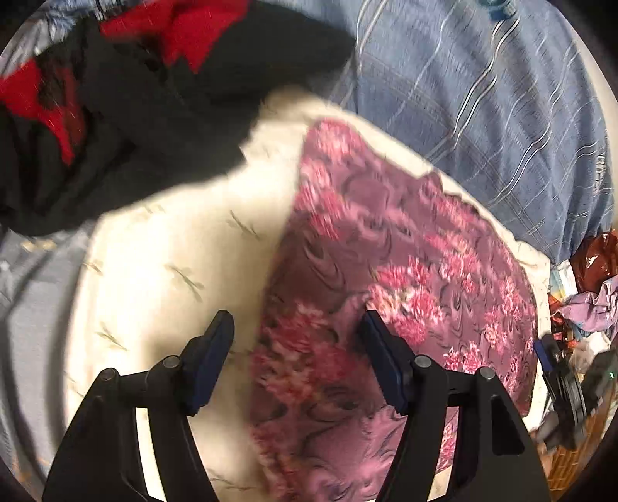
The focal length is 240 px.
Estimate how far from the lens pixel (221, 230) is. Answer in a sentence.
Pixel (221, 230) appears at a camera distance of 13.1 centimeters.
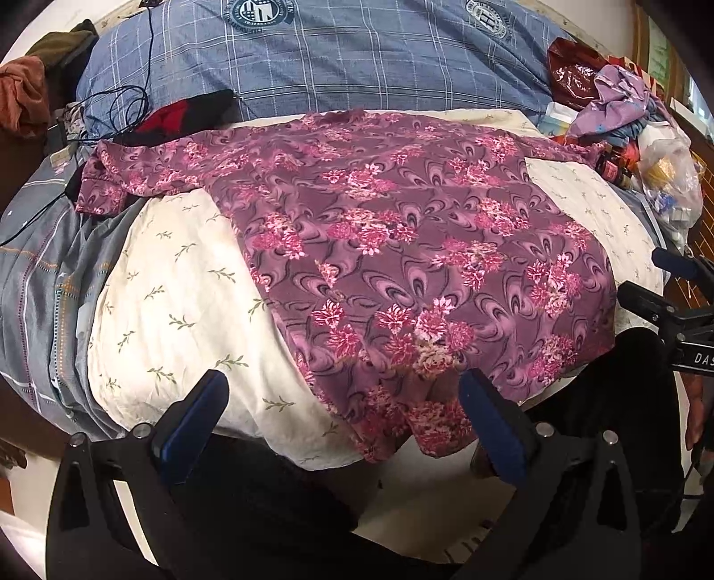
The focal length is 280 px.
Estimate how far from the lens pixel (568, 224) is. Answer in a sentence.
Pixel (568, 224) appears at a camera distance of 21.7 centimeters.
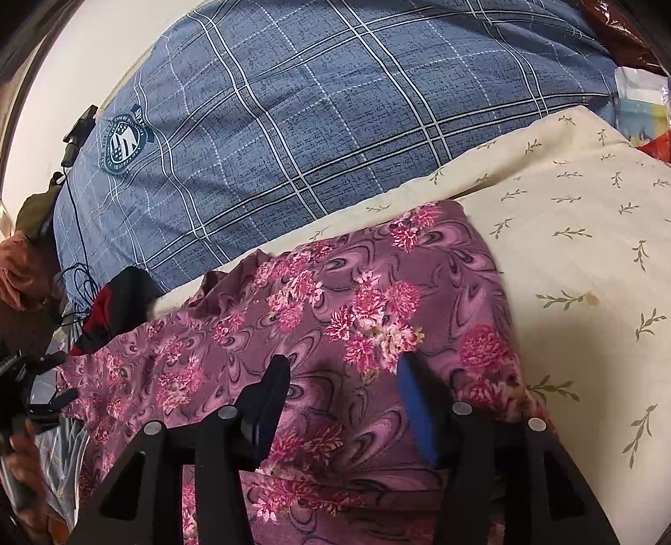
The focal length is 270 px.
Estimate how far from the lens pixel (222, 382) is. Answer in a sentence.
Pixel (222, 382) appears at a camera distance of 16.8 centimeters.
